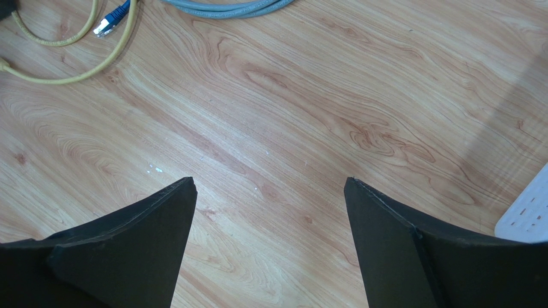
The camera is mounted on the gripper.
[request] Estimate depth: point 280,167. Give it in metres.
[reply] approximately 0.289 metres
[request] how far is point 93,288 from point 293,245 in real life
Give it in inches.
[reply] approximately 9.5 inches
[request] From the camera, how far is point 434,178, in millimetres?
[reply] approximately 261 millimetres
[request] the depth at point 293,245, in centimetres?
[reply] approximately 28.9 centimetres
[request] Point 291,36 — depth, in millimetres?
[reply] approximately 282 millimetres
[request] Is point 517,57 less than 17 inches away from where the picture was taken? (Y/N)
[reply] Y
